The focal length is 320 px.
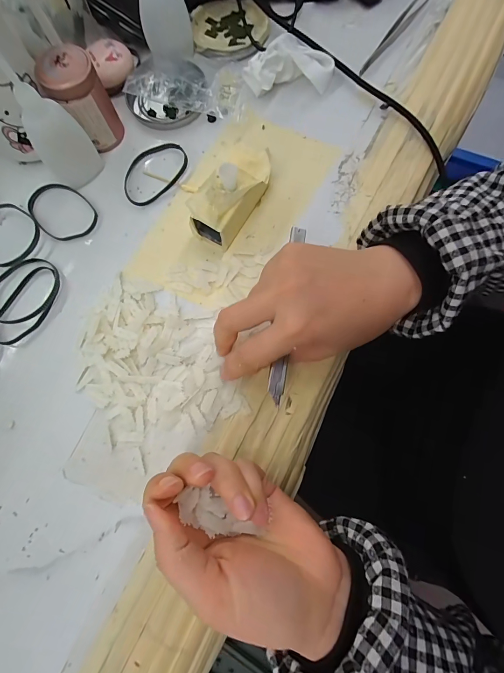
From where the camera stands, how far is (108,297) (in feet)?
0.891

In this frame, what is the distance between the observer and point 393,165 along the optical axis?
29.5 cm

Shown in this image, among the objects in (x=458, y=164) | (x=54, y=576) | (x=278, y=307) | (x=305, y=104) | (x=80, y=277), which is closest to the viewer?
(x=278, y=307)

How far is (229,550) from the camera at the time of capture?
0.174 meters

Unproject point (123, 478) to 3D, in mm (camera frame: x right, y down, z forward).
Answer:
(-97, 107, 244)

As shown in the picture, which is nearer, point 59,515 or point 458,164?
point 59,515

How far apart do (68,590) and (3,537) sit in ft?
0.206

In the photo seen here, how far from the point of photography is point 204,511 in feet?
0.609

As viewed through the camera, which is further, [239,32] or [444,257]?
[239,32]

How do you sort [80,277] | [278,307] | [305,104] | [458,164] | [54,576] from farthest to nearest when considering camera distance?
1. [458,164]
2. [305,104]
3. [80,277]
4. [54,576]
5. [278,307]

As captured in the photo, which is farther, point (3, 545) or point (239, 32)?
point (239, 32)

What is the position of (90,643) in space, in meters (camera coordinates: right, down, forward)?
(-0.109, 0.207, 0.218)

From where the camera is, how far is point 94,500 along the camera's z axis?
0.240 m

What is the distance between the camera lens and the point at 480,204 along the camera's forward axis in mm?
235

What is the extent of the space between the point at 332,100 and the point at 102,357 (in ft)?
1.060

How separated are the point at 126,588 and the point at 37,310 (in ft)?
0.731

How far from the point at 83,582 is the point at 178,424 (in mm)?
124

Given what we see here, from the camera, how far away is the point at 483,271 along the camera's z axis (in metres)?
0.194

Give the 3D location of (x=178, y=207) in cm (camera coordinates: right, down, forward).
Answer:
(-6.8, -11.7, 29.5)

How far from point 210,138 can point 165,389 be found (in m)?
0.236

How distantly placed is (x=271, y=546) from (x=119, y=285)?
0.223m

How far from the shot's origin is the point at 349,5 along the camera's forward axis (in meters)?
0.347

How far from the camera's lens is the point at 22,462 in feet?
0.817
